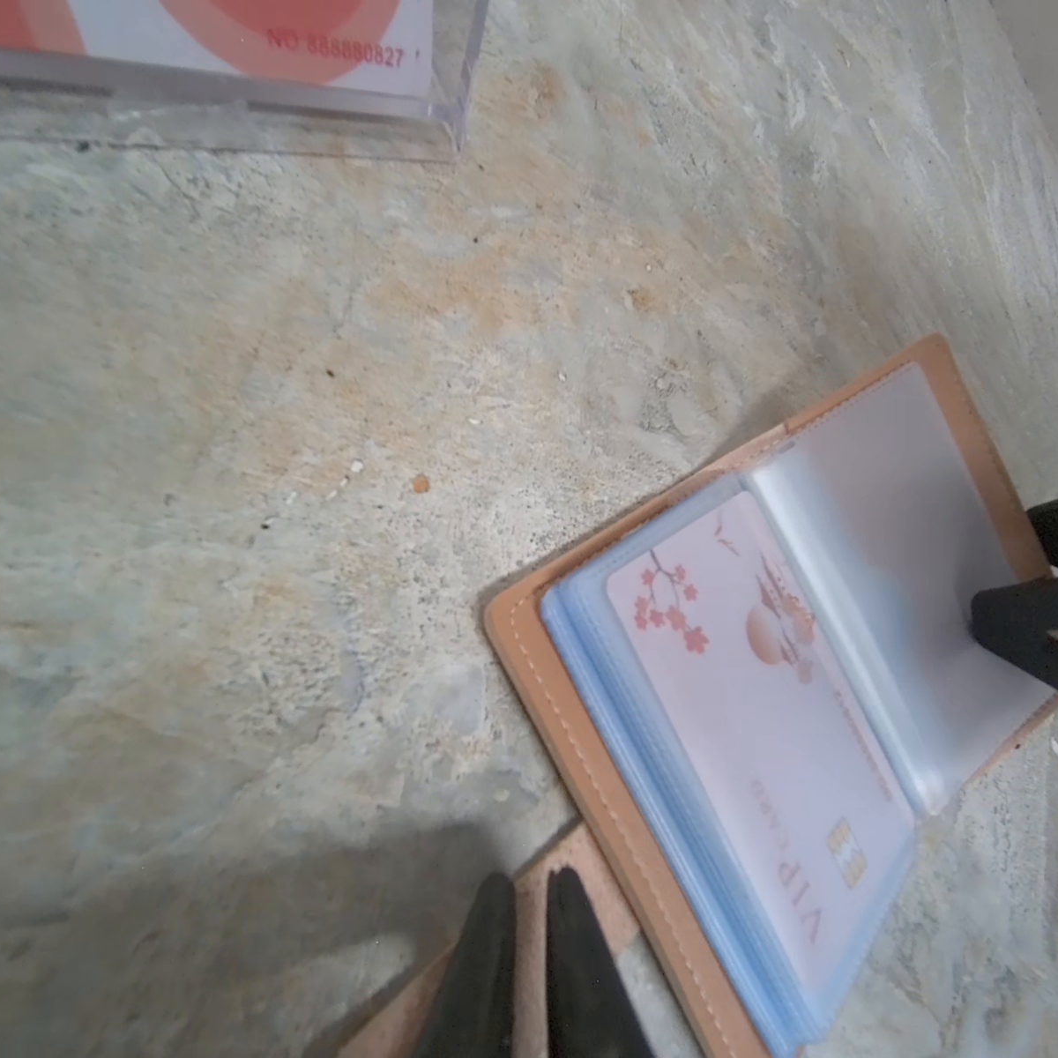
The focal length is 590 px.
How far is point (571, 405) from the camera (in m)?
0.132
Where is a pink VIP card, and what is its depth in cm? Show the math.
Pixel: (731, 648)
Endpoints: (675, 533), (864, 917)
Span in the image = √((864 - 675)² + (917 - 533)²) = 428 px
Physical span ≈ 8.9 cm
Depth = focal length · physical span / span in the image = 590 · 8.9 / 428 = 12.3 cm
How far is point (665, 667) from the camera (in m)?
0.122
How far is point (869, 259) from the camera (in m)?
0.229
